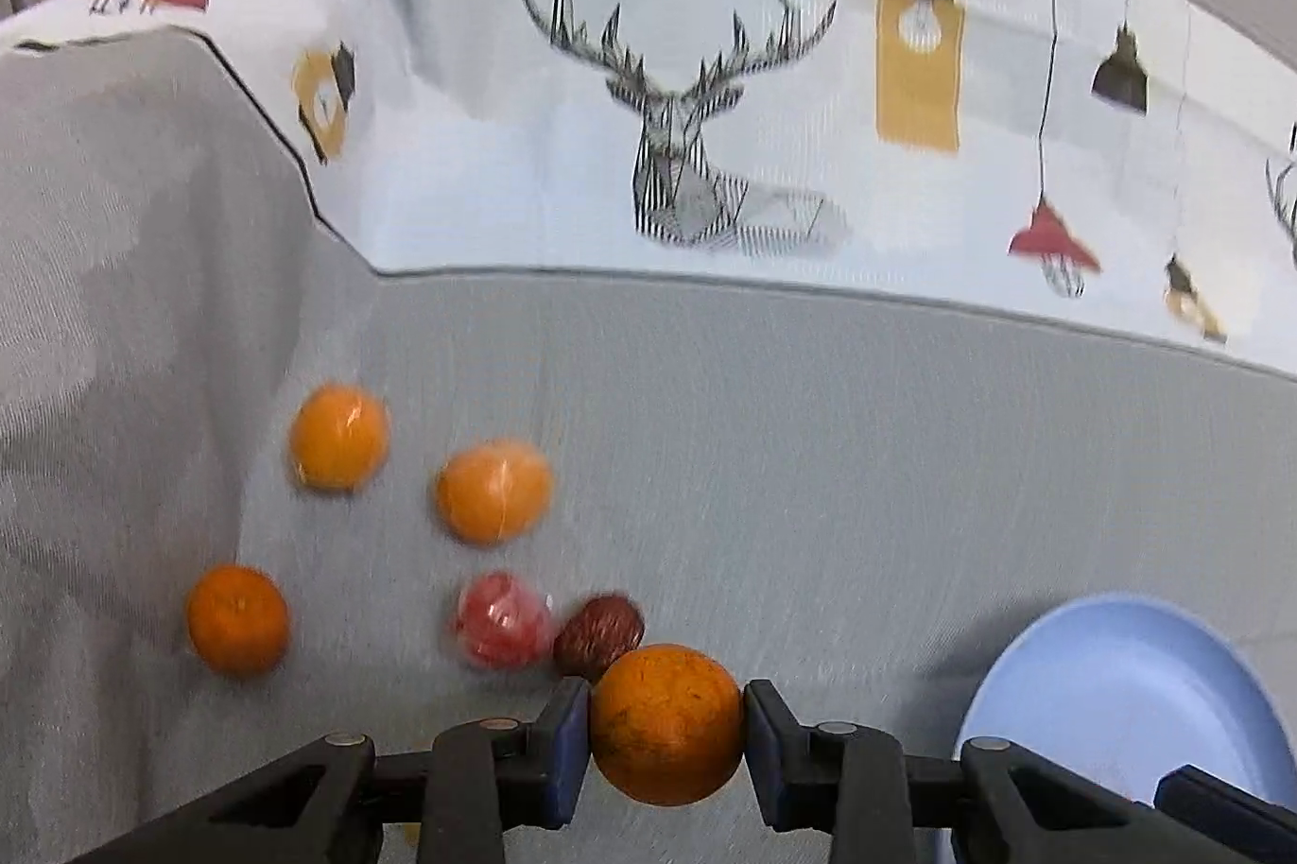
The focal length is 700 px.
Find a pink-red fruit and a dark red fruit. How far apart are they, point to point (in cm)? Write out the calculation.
Pink-red fruit: pixel (501, 619), depth: about 20.7 cm
Dark red fruit: pixel (600, 636), depth: about 21.8 cm
Difference across the image: about 3.0 cm
Depth difference = 21.8 - 20.7 = 1.1 cm
Straight-line distance = sqrt(difference across the image^2 + depth difference^2) = sqrt(3.0^2 + 1.1^2) = 3.2 cm
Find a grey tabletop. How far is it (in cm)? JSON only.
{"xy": [882, 480], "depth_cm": 28.6}
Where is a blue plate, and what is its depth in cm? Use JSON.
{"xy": [1128, 698], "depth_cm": 23.7}
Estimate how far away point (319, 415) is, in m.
0.228
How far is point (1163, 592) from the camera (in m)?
0.275
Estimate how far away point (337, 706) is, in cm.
20.9
